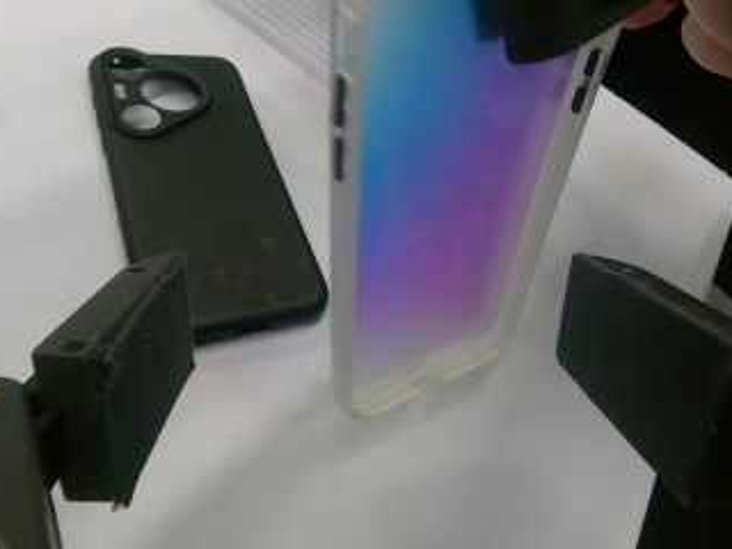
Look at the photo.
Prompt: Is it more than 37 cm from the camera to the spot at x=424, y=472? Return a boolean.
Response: false

